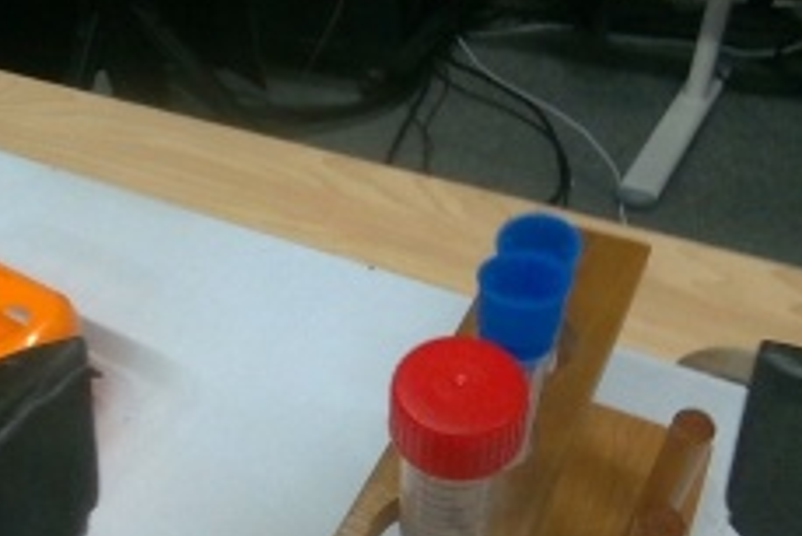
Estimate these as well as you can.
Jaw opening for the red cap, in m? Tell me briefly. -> 0.020 meters
